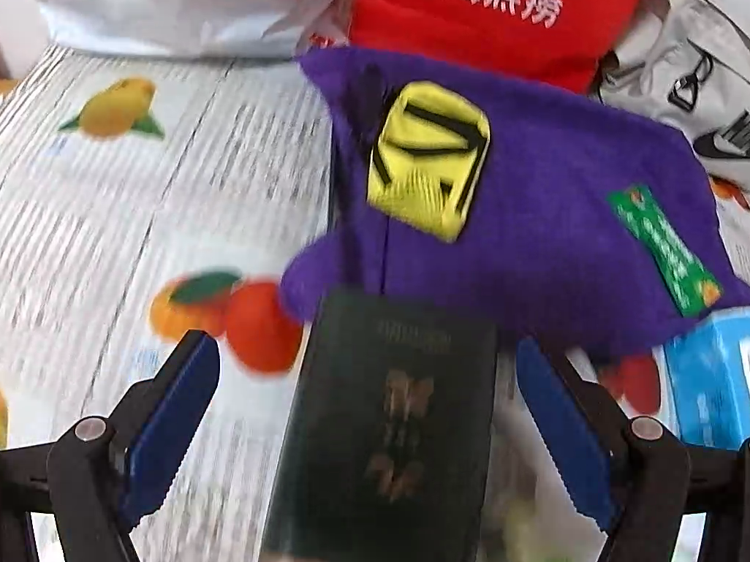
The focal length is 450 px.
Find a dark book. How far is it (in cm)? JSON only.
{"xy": [384, 448], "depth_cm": 14.7}
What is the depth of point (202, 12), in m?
0.27
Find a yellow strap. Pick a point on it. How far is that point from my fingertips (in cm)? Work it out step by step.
Where the fingertips would meet: at (367, 334), depth ~ 13.1 cm
Yellow strap: at (427, 156), depth ~ 28.4 cm
Ahead = object depth - fingertip depth = 28.4 - 13.1 = 15.3 cm
Right of the fingertips ~ 3.8 cm
Down from the fingertips ~ -7.4 cm
Total distance = sqrt(ahead**2 + right**2 + down**2) = sqrt(15.3**2 + 3.8**2 + (-7.4)**2) = 17.4 cm
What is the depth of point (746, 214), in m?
0.40
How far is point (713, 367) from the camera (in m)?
0.21
